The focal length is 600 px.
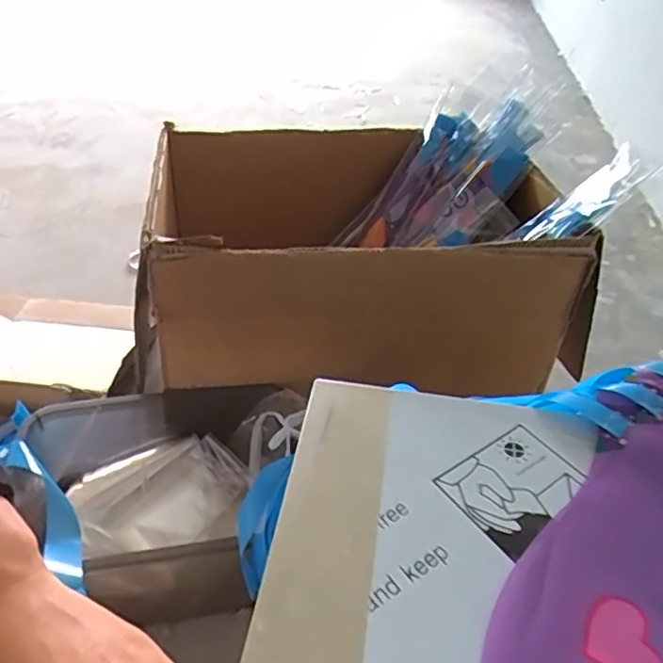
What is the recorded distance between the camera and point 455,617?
1.116 ft

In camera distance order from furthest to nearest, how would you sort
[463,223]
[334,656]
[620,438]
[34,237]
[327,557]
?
[34,237] > [463,223] > [620,438] > [327,557] > [334,656]

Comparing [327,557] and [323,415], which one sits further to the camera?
[323,415]

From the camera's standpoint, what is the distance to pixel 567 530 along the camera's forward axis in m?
0.384

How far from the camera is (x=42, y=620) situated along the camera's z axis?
0.862 ft

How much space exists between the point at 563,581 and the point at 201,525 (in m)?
0.559

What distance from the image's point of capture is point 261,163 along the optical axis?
112.1 cm

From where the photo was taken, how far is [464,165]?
3.748ft

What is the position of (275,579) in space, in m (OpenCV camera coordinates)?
(-0.033, 0.148, 0.356)

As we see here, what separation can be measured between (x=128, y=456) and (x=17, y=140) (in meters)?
1.669

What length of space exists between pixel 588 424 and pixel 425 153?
0.772 metres

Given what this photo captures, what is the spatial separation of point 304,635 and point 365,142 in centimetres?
96.9

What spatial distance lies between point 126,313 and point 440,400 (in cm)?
99.9

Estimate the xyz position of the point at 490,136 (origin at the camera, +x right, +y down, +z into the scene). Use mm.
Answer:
(289, -356, 1089)

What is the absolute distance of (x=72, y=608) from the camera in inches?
10.93

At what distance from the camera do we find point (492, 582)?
1.172 feet

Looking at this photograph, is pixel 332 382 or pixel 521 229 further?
pixel 521 229

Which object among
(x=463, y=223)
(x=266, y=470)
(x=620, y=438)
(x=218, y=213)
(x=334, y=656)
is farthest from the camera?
(x=218, y=213)

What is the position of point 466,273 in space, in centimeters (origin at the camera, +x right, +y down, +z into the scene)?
(18.0, -7.7, 79.6)

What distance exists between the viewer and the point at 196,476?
832 mm

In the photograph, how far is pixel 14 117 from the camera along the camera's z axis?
2.146 m

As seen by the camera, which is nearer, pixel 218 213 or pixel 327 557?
pixel 327 557

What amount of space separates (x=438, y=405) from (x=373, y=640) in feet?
0.639
